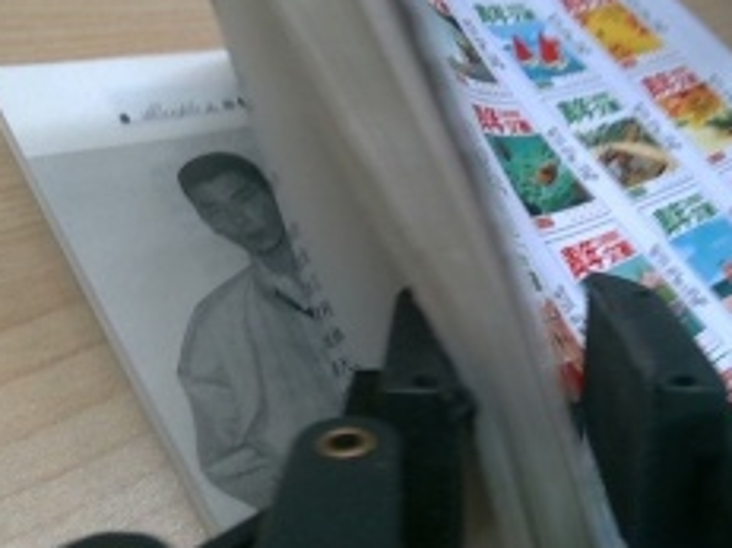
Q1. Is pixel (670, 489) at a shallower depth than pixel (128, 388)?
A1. Yes.

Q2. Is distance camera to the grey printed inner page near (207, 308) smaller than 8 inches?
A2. Yes.

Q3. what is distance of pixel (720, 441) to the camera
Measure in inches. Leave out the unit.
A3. 2.7

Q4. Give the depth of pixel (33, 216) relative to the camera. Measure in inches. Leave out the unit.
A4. 5.8

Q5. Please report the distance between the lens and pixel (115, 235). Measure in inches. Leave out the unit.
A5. 5.7

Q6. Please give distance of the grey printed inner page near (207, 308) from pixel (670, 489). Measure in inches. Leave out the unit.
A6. 3.5

